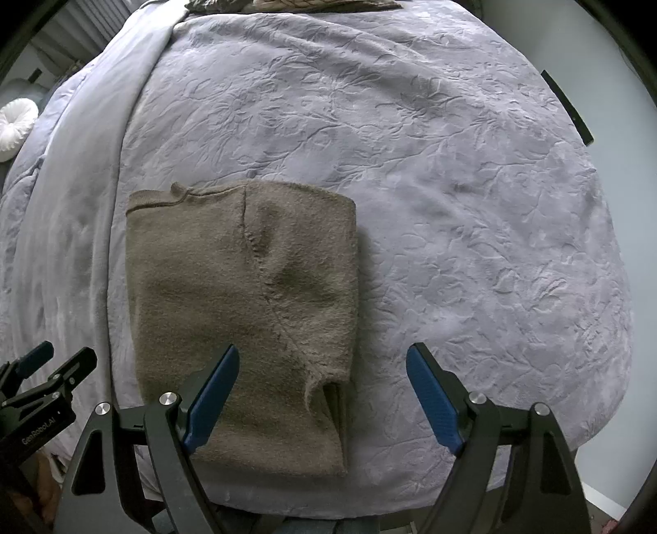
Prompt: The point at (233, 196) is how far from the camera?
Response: roughly 0.239m

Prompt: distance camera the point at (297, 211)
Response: roughly 0.236m

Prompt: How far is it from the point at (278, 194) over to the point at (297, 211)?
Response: roughly 0.028m

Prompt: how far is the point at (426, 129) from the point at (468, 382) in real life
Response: roughly 0.302m

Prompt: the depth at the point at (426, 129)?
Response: roughly 0.262m

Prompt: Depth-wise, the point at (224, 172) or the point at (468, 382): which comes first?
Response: the point at (468, 382)

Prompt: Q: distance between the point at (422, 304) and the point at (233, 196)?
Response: roughly 0.220m

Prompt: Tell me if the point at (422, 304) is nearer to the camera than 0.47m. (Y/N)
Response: Y

